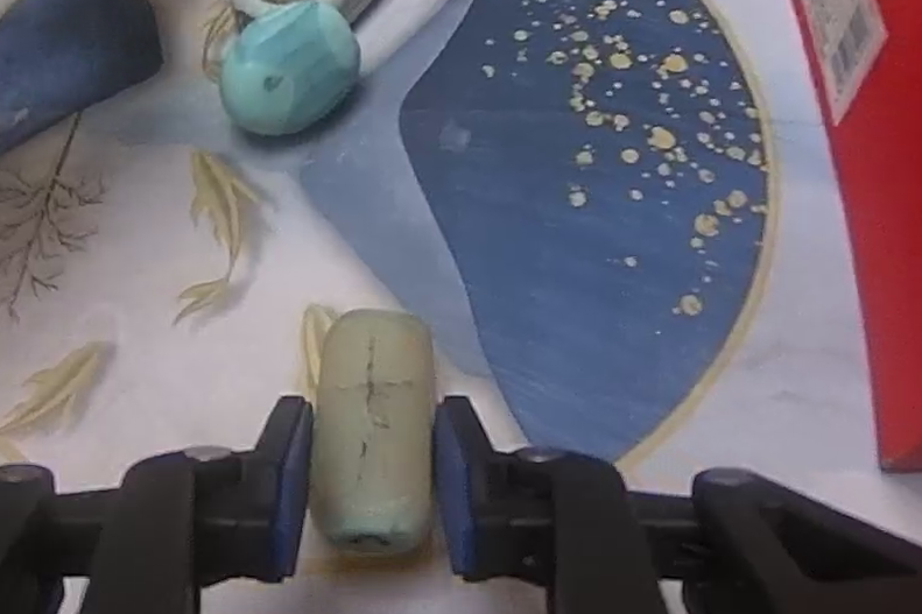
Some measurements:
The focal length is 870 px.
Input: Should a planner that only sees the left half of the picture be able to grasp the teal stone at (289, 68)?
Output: yes
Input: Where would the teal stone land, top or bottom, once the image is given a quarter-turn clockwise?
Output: top
